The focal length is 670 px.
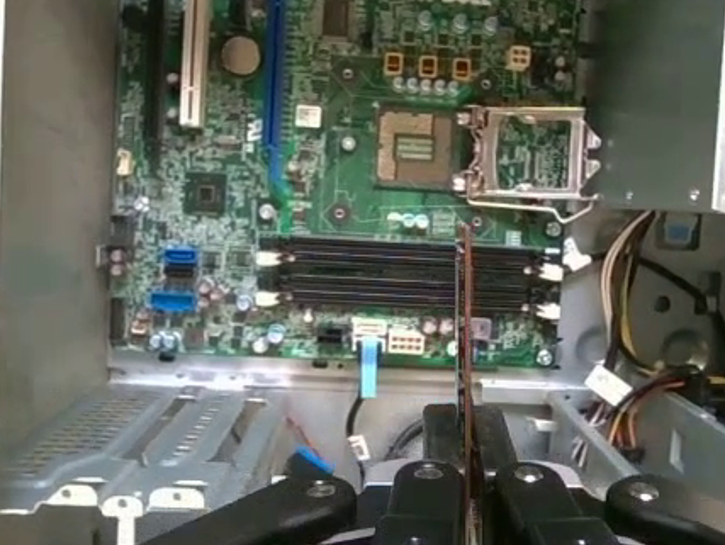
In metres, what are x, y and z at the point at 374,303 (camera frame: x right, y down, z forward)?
(0.007, 0.016, 0.366)

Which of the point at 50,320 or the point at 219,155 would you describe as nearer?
the point at 50,320

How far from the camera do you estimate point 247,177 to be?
36.5cm

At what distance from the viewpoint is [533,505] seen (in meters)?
0.11

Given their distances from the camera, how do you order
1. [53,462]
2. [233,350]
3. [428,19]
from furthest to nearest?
[233,350] > [428,19] > [53,462]

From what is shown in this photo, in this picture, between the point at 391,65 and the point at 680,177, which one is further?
the point at 391,65

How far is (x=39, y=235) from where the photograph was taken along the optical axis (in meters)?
0.30

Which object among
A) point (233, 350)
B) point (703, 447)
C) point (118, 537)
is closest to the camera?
point (118, 537)

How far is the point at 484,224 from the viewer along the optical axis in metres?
0.37

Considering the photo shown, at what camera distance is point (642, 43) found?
0.29 metres

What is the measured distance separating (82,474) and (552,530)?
0.21 metres

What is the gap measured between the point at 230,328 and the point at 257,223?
2.34 inches

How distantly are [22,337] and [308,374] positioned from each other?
5.95 inches

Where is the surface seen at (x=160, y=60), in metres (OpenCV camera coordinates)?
(-0.104, -0.110, 0.351)

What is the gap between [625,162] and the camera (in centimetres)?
30.3

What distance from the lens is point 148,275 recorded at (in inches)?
14.58

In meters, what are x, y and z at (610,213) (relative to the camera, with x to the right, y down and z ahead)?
(0.143, -0.034, 0.374)

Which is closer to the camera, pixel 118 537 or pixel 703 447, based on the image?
pixel 118 537

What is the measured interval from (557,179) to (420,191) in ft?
0.25

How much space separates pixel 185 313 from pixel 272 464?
9.9 cm

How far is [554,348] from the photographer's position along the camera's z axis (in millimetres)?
374

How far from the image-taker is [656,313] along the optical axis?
38.1 centimetres

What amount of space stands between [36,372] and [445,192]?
0.21 metres
